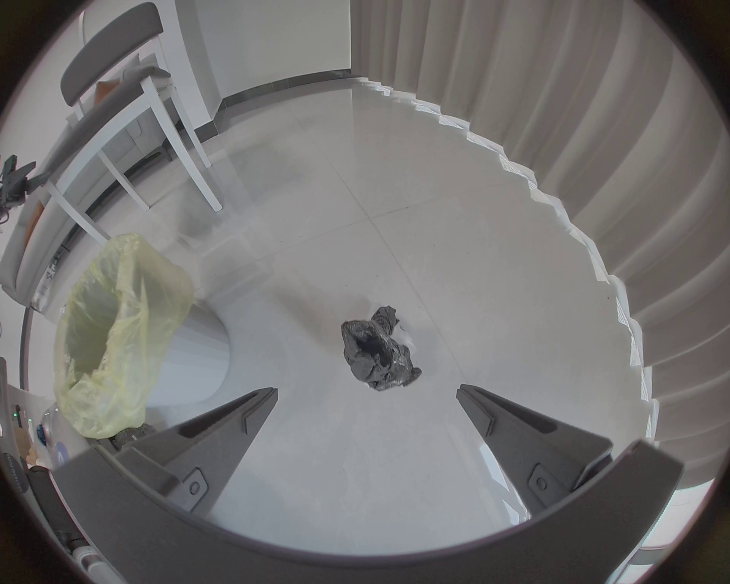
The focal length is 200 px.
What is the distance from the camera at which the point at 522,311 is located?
0.985ft

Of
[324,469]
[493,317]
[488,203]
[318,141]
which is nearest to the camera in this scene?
[324,469]

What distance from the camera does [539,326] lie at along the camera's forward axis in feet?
0.946

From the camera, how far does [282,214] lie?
0.386m

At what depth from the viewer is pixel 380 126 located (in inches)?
20.70

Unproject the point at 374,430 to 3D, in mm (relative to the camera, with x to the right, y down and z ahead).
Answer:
(13, 195, 242)

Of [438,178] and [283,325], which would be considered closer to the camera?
[283,325]

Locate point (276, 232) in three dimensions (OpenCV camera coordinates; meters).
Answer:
(-0.180, -0.120, 0.369)

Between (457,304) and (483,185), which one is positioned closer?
(457,304)

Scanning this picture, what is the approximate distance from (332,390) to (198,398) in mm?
229

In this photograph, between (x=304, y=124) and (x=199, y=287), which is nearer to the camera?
(x=199, y=287)

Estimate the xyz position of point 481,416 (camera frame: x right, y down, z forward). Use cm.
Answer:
(4.7, 5.0, 6.4)

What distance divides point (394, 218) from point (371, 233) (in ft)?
0.195

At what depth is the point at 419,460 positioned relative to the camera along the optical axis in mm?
223

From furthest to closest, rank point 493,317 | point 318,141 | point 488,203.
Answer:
point 318,141
point 488,203
point 493,317

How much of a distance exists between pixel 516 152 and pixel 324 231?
0.746 metres

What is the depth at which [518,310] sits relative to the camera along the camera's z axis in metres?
0.301

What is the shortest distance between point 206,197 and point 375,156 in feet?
1.521

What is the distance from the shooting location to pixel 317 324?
301 mm

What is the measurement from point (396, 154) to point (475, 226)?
0.287m

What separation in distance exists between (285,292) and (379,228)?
20.8 centimetres

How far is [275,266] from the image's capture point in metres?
0.340

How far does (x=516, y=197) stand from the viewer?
409 millimetres
